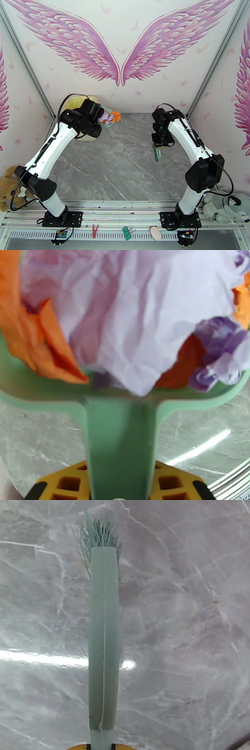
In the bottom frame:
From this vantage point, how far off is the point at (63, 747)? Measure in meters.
approximately 0.319 m
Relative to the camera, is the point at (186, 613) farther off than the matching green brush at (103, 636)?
yes
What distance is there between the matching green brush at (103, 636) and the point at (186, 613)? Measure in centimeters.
approximately 20.4 cm
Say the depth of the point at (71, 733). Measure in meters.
approximately 0.309 m
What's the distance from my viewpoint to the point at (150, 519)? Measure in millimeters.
approximately 228 mm
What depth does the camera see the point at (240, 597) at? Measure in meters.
approximately 0.270 m
